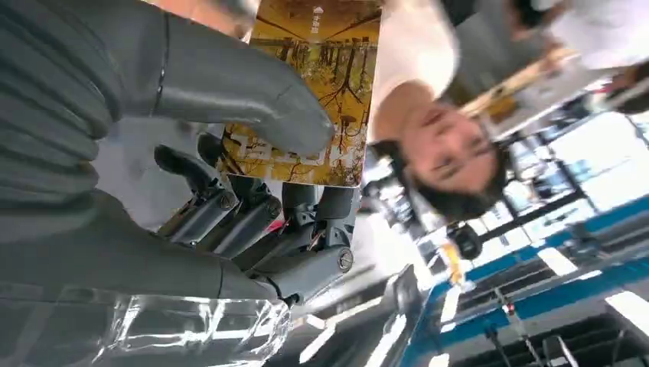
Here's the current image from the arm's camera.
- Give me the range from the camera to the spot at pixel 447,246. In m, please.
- 1.753 m from the camera.
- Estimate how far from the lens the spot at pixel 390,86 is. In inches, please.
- Depth: 27.5 in.
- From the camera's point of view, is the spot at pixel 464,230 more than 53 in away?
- Yes.
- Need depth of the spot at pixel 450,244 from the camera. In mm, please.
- Depth: 1749 mm.
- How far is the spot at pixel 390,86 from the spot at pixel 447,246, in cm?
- Just about 128.9 cm.
